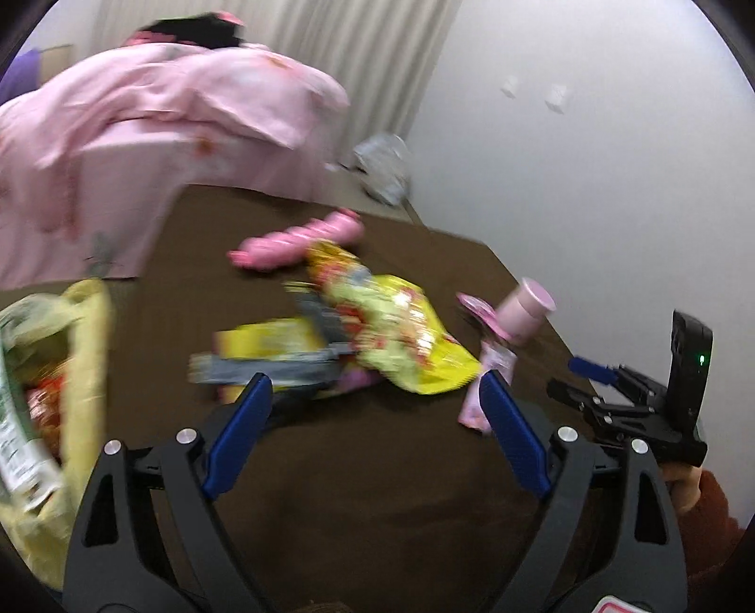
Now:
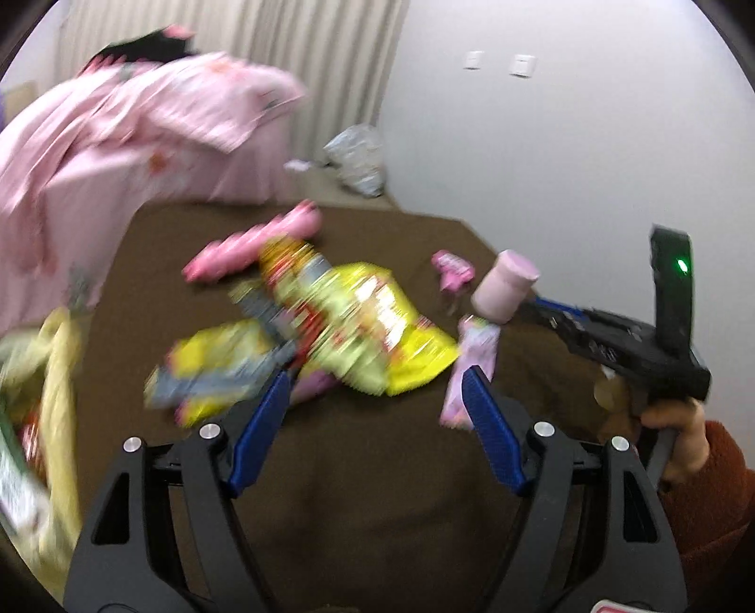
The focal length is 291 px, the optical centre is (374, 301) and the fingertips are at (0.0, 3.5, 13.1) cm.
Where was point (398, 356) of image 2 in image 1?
[427, 363]
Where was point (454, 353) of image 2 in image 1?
[476, 367]
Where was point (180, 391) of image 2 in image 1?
[228, 374]
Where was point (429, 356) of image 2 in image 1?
[454, 367]
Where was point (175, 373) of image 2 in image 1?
[223, 357]
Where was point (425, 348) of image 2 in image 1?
[450, 359]
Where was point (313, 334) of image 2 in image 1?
[358, 336]
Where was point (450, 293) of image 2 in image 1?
[473, 314]
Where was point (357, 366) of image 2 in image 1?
[396, 369]
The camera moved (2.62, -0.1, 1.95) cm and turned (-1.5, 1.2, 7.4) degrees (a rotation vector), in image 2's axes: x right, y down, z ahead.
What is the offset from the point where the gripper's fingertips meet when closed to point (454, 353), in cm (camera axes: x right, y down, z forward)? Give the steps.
Match in image 1: (476, 367)
Lens distortion: too large to triangulate
Estimated depth ~ 21.4 cm
Right of the camera ~ 6.1 cm
Down from the camera ~ 4.0 cm
From the fingertips = (right, down, depth) - fingertips = (6.1, 4.0, 21.4) - (0.0, 3.5, 13.1) = (6.1, 0.5, 8.3) cm
Would closing now pinch that exact spot? no
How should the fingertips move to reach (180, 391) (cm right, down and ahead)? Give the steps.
Match in image 1: (228, 374)
Lens distortion: too large to triangulate
Estimated depth ~ 12.6 cm
Right of the camera ~ -10.4 cm
Down from the camera ~ 4.9 cm
From the fingertips = (right, down, depth) - fingertips = (-10.4, 4.9, 12.6) - (0.0, 3.5, 13.1) = (-10.4, 1.4, -0.5) cm
Would closing now pinch that exact spot? no
